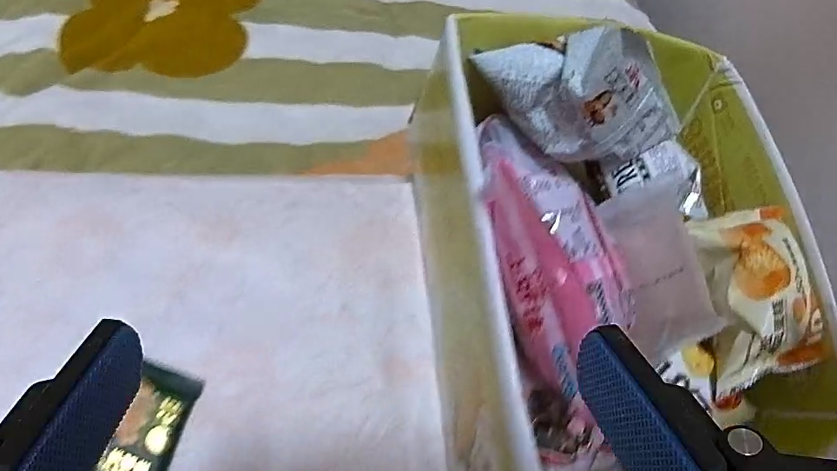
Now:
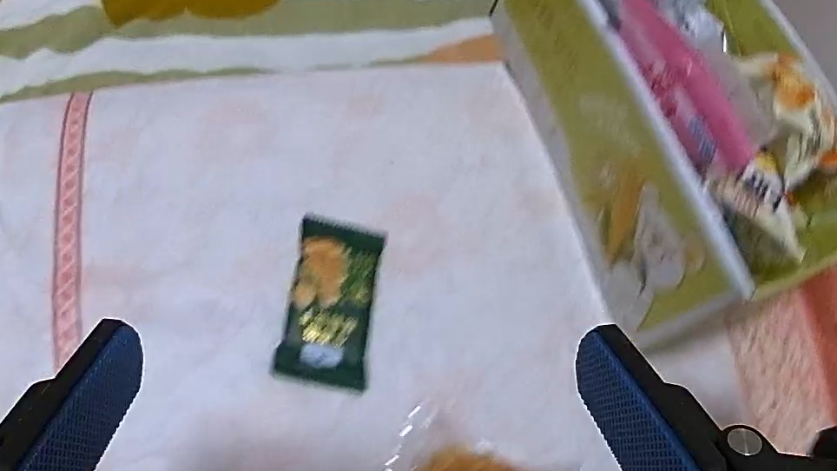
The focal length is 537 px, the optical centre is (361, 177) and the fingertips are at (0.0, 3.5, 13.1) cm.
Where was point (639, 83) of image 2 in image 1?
[496, 283]
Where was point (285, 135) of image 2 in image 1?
[133, 253]
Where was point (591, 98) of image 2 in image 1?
[456, 278]
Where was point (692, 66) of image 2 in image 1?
[566, 276]
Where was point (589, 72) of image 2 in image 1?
[460, 243]
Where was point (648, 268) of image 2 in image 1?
out of view
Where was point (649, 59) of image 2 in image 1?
[519, 252]
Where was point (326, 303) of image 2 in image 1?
[122, 441]
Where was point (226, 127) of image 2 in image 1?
[80, 234]
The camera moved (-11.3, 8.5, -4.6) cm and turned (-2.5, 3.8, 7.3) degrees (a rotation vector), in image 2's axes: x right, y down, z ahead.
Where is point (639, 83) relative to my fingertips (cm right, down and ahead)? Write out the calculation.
In image 1: (496, 283)
Lens distortion: too large to triangulate
Estimated depth ≈ 27.9 cm
Right of the camera ≈ 16.2 cm
Down from the camera ≈ -5.4 cm
Offset = (right, down, depth) - fingertips = (16.2, -5.4, 27.9) - (0.0, 3.5, 13.1) = (16.2, -8.9, 14.8) cm
Between the fingers? no
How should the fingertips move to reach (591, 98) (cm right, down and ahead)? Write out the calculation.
In image 1: (456, 278)
Lens distortion: too large to triangulate
Estimated depth ≈ 32.9 cm
Right of the camera ≈ 15.2 cm
Down from the camera ≈ -5.2 cm
Offset = (right, down, depth) - fingertips = (15.2, -5.2, 32.9) - (0.0, 3.5, 13.1) = (15.2, -8.7, 19.8) cm
Between the fingers? no
